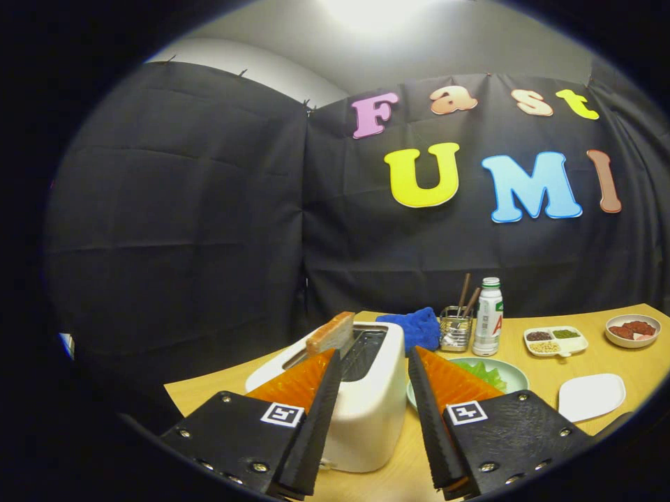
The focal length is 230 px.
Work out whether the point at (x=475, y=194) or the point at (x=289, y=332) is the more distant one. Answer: The point at (x=289, y=332) sits farther back.
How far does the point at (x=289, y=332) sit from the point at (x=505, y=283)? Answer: They're about 989 mm apart.
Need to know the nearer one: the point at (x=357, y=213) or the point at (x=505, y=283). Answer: the point at (x=505, y=283)
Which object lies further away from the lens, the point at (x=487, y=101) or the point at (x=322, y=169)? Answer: The more distant is the point at (x=322, y=169).
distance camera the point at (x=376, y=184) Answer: It's about 924 mm away.
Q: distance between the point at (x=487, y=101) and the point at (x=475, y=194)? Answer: 552 mm
